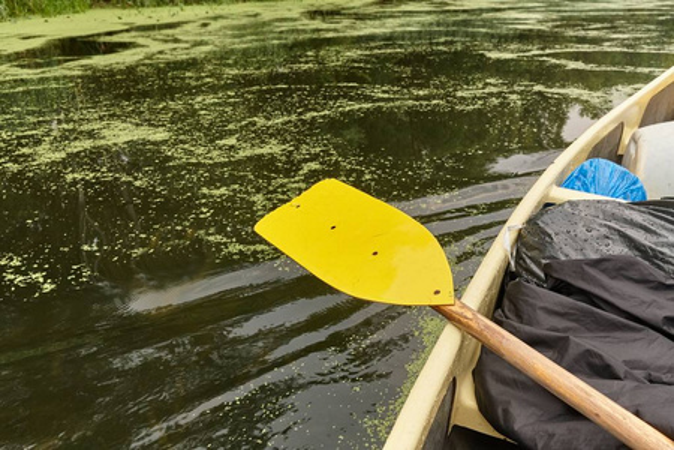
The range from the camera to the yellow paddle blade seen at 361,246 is 1.43 meters.
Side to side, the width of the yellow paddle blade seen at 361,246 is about 0.20 meters.
